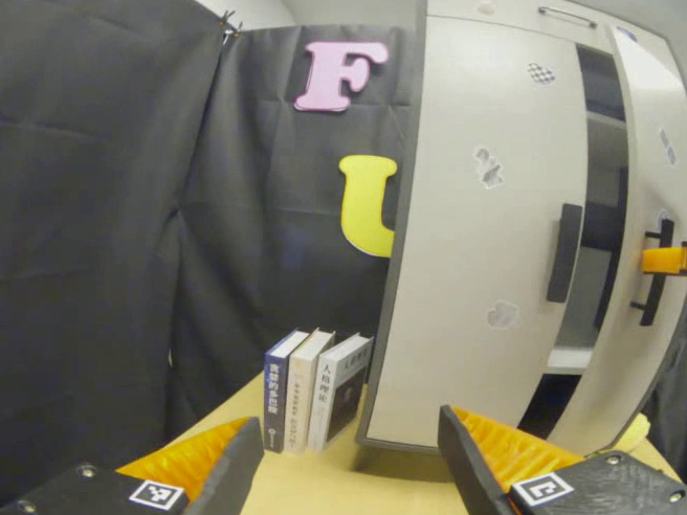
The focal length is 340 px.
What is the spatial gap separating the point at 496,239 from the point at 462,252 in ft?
0.181

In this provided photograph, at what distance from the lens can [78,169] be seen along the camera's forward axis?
611 millimetres

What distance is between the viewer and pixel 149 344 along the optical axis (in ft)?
2.867

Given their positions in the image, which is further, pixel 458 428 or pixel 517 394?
pixel 517 394

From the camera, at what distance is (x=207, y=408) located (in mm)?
1101

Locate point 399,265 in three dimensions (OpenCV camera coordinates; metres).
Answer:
(0.080, 0.013, 0.474)

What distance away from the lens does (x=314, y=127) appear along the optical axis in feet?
3.277

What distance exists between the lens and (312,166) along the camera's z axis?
3.272 ft

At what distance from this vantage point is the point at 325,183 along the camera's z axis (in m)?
0.992

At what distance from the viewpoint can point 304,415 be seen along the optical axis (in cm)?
59.8

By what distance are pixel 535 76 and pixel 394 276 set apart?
1.416 feet

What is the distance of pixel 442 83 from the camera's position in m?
0.426

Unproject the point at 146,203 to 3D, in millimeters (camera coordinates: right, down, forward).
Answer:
(-574, -175, 839)

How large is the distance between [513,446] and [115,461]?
3.874 ft

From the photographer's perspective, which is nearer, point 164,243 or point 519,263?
point 519,263

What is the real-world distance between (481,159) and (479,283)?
7.89 inches

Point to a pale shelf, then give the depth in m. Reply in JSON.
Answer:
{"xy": [569, 358], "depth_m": 0.502}

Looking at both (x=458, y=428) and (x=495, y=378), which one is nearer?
(x=458, y=428)
